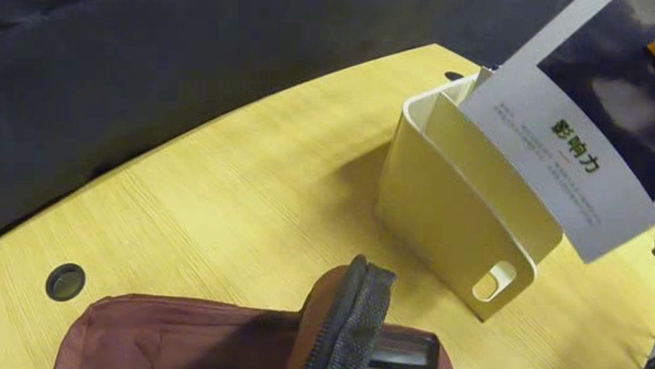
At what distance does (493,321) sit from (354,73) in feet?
1.998

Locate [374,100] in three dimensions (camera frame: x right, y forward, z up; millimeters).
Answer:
(95, 786, 190)

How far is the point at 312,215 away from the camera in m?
0.566

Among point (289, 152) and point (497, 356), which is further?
point (289, 152)

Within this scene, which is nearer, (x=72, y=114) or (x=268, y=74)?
(x=72, y=114)

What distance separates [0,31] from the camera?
0.269 metres

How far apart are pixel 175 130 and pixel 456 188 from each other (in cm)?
42.2

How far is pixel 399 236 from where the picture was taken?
55.5cm

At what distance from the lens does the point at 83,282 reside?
444 millimetres

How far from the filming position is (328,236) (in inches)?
21.39

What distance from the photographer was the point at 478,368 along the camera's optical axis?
43.1 centimetres

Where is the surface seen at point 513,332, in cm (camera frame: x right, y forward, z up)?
(25.8, 47.4, -20.3)

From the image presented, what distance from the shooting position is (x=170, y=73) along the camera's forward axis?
48.8 cm

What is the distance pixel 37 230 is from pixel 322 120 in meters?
0.508

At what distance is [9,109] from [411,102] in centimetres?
44.3

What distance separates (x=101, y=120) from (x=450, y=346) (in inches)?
21.33

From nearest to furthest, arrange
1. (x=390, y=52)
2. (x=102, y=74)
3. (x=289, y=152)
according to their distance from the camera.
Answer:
(x=102, y=74) < (x=289, y=152) < (x=390, y=52)

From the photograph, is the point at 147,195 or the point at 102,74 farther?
the point at 147,195

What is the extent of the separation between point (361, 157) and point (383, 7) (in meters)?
0.330

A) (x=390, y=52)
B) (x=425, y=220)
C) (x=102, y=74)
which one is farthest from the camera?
(x=390, y=52)

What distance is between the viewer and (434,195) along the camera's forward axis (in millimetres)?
464

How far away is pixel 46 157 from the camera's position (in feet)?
1.417

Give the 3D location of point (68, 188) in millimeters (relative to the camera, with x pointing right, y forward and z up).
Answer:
(-372, 513, 13)
